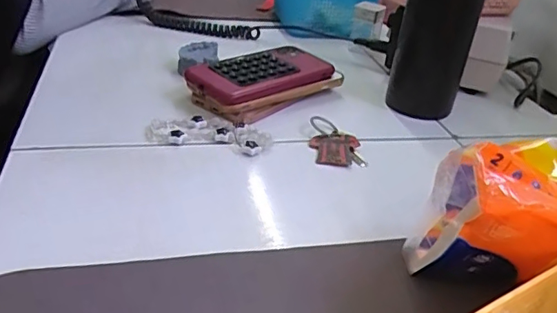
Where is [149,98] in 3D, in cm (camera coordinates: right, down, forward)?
(-20.7, -9.3, 84.3)

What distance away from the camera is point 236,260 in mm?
329

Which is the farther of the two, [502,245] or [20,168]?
[20,168]

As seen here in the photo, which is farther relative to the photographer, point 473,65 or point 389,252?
point 473,65

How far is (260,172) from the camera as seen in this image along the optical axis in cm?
44.3

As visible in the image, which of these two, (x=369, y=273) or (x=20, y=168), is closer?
(x=369, y=273)

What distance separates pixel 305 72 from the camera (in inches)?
21.19

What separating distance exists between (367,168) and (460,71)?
0.167 meters

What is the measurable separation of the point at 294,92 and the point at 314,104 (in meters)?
0.029

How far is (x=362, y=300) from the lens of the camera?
0.308m

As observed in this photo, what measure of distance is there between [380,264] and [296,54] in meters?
0.307

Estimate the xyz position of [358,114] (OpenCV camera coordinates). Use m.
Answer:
(0.085, -0.045, 0.558)

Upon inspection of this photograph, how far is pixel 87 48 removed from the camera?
2.407 ft

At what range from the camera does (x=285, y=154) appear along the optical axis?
0.457m

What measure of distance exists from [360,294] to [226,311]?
0.265ft

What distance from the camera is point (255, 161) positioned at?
444 millimetres

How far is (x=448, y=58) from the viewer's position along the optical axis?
521mm

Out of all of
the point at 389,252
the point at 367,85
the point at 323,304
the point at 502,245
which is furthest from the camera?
the point at 367,85

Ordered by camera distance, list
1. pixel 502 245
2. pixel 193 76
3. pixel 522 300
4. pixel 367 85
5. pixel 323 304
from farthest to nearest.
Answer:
pixel 367 85
pixel 193 76
pixel 323 304
pixel 502 245
pixel 522 300

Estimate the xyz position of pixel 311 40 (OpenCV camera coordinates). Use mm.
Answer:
(46, -160, 722)

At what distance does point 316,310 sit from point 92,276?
131 mm

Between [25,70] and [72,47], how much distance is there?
0.086 m

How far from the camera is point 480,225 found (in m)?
0.262
